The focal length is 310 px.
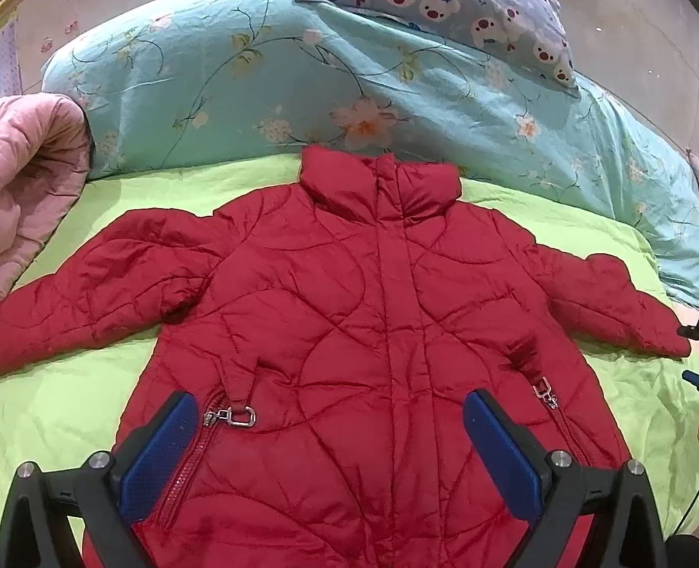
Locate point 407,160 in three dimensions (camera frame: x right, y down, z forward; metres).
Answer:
(0.107, -0.224, 0.530)

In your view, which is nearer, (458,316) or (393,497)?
(393,497)

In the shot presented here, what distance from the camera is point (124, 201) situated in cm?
44.9

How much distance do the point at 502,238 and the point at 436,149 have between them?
0.206 metres

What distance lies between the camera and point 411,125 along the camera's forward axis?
47.0 centimetres

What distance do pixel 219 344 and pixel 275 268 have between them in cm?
10.8

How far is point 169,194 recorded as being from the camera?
47.1cm

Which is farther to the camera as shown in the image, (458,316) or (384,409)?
(458,316)

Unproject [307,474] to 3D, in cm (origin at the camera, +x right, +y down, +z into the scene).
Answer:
(-3.0, 14.3, 20.3)

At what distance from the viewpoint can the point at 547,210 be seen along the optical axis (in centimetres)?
54.1

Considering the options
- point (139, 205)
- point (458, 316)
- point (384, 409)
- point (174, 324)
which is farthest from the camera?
point (139, 205)

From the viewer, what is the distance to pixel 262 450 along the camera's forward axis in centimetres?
21.1

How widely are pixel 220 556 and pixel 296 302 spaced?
9.73 inches

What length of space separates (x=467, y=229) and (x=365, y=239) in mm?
152

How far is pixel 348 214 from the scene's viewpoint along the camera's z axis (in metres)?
0.444

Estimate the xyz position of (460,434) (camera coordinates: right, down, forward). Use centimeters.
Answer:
(9.4, 12.4, 22.8)

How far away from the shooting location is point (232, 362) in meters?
0.259

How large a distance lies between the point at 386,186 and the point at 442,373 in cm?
29.2

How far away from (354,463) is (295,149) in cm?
48.7

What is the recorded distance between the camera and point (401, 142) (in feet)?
1.637

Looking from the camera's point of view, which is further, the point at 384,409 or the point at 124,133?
the point at 124,133

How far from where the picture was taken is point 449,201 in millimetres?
455

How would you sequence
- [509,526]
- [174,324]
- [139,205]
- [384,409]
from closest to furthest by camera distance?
[509,526] → [384,409] → [174,324] → [139,205]
